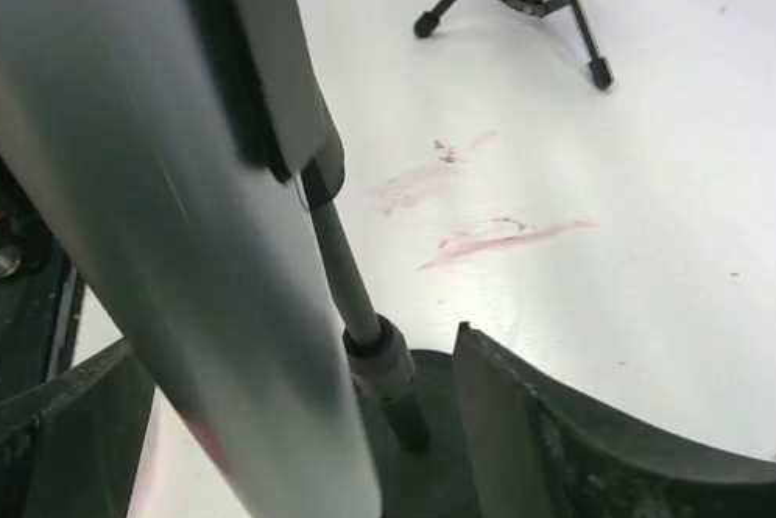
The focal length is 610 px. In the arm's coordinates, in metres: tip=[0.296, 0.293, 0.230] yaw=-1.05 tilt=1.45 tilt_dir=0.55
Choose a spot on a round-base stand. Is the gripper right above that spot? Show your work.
Round-base stand: pixel (430, 514)
Where the gripper would land: (304, 344)
Error right in the picture: about 0.015 m
Error up in the picture: about -0.003 m
Picture right, in the arm's axes = (cos(yaw), sin(yaw)) = (cos(-1.05), sin(-1.05)) = (0.498, -0.867)
Picture up, in the arm's axes = (-sin(yaw), cos(yaw)) = (0.867, 0.498)
Move = error right * picture right + error up * picture up = 0.015 * (0.498, -0.867) + (-0.003) * (0.867, 0.498) = (0.005, -0.014) m
Goal = tip + move = (0.296, 0.293) + (0.005, -0.014) = (0.301, 0.279) m
Length of the move = sqrt(0.005^2 + (-0.014)^2) = 0.015 m
Lined up (within 0.02 m)? 0.015 < 0.02, so yes
